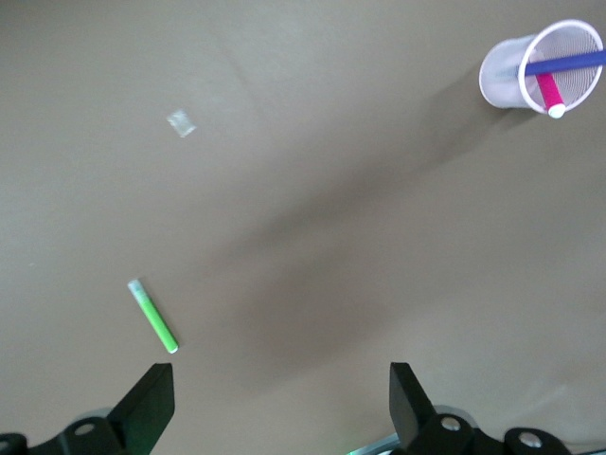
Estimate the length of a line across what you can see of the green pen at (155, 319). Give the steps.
Physical size: about 13.1 cm
Endpoints: (132, 281), (175, 351)
Size in the image = sqrt((175 - 132)^2 + (351 - 281)^2) = 82 px
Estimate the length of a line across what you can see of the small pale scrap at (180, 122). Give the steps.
Physical size: about 3.1 cm
Endpoints: (173, 113), (189, 133)
Size in the image = sqrt((189 - 173)^2 + (133 - 113)^2) = 26 px
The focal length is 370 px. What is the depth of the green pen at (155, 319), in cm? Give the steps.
Distance from the camera = focal length * physical size / size in the image = 370 * 13.1 / 82 = 59.1 cm
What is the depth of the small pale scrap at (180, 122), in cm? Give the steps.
Distance from the camera = focal length * physical size / size in the image = 370 * 3.1 / 26 = 44.1 cm
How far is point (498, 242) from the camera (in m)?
0.55
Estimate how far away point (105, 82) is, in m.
0.45
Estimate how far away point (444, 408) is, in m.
0.65
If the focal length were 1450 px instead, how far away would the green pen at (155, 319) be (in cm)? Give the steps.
Distance from the camera = focal length * physical size / size in the image = 1450 * 13.1 / 82 = 231.6 cm
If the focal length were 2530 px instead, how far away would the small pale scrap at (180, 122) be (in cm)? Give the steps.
Distance from the camera = focal length * physical size / size in the image = 2530 * 3.1 / 26 = 301.7 cm
